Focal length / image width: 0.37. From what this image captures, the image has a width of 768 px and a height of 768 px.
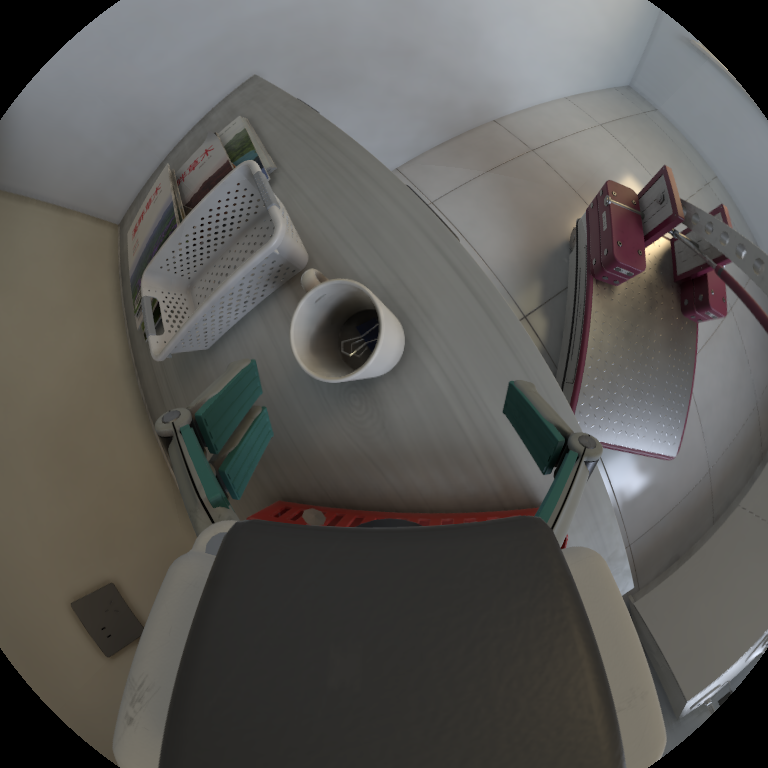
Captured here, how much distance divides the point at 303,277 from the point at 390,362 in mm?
109

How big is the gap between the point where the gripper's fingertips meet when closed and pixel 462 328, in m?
0.173

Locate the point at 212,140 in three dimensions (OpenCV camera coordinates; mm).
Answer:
(-345, -489, 335)

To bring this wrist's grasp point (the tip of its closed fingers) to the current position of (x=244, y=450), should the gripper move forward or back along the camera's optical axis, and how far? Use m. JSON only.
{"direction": "back", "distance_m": 0.025}

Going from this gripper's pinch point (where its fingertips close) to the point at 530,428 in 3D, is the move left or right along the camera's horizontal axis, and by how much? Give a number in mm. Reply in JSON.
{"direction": "right", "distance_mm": 61}

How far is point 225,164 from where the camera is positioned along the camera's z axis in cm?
32.3

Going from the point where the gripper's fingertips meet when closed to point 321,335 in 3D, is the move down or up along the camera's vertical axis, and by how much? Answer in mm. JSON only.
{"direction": "up", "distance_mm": 53}

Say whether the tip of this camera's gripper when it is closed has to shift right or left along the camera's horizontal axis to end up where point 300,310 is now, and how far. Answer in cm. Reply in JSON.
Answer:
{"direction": "left", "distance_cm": 6.8}

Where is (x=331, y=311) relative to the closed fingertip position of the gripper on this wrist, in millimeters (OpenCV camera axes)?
(-50, -75, 124)

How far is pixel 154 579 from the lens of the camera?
0.826 feet

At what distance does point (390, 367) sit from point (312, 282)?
11.0cm

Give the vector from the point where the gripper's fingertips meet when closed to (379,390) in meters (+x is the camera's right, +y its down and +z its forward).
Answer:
(-0.005, 0.000, 0.165)

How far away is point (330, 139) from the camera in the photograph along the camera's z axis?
301mm

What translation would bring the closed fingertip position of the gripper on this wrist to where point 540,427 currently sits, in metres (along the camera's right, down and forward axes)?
(0.061, 0.010, -0.035)

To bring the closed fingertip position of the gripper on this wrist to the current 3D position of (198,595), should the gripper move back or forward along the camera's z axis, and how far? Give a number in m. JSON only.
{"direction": "back", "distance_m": 0.105}

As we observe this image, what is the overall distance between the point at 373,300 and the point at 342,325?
10.6 cm

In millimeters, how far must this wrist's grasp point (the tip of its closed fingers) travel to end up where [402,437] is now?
169

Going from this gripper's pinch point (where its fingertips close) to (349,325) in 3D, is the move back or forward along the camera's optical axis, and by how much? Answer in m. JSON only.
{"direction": "forward", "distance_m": 0.163}

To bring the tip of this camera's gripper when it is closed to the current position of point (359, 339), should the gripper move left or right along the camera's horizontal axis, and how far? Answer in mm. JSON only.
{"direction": "left", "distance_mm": 26}

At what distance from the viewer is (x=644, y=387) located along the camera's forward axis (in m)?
0.614
